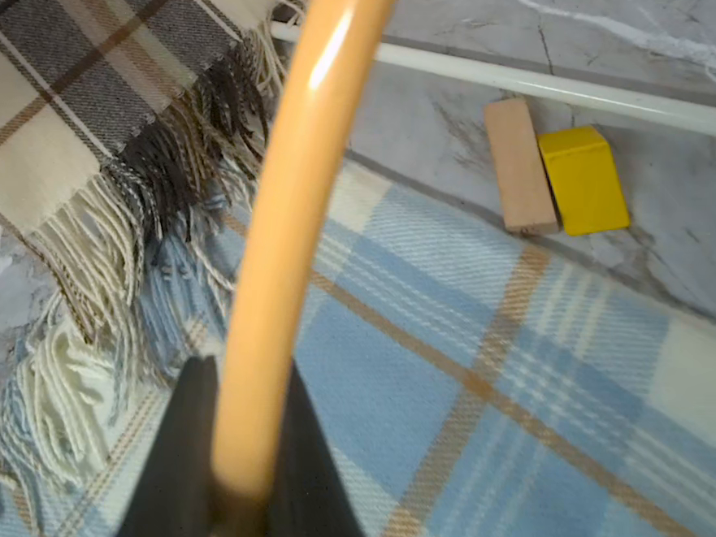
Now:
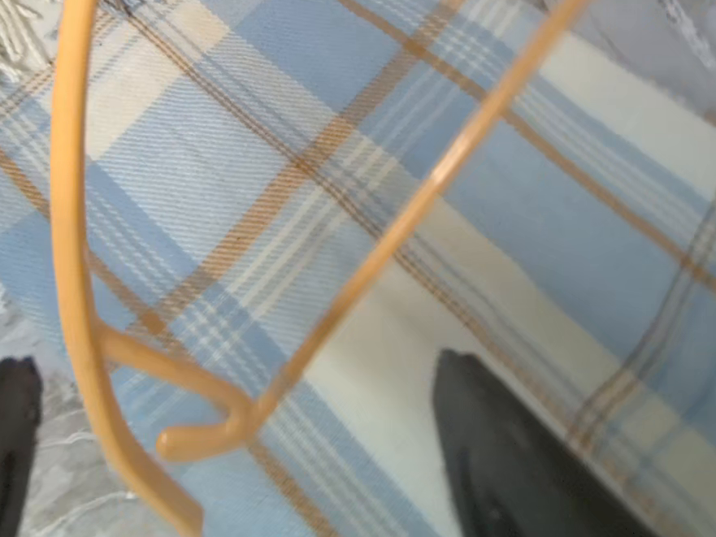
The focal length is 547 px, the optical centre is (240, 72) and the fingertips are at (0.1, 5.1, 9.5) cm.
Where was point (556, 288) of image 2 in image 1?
out of view
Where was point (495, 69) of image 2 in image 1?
[586, 413]
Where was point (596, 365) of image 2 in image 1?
out of view
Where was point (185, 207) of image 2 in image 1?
out of view
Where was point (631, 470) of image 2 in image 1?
out of view
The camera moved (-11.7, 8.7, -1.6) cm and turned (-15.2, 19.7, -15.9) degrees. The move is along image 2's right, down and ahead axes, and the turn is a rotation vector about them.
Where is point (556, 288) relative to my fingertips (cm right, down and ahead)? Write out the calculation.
Same point in image 1: out of view, so can't triangulate
Depth by eye: about 25.6 cm
Right of the camera: about 14.8 cm
Down from the camera: about 9.5 cm
Offset = (right, down, depth) - fingertips = (14.8, 9.5, 25.6) - (0.1, 5.1, 9.5) = (14.7, 4.4, 16.1) cm
Between the fingers? no
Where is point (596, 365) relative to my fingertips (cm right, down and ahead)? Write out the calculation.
Same point in image 1: out of view, so can't triangulate
Depth by eye: about 24.2 cm
Right of the camera: about 15.8 cm
Down from the camera: about 12.1 cm
Offset = (right, down, depth) - fingertips = (15.8, 12.1, 24.2) - (0.1, 5.1, 9.5) = (15.7, 7.0, 14.7) cm
Between the fingers? no
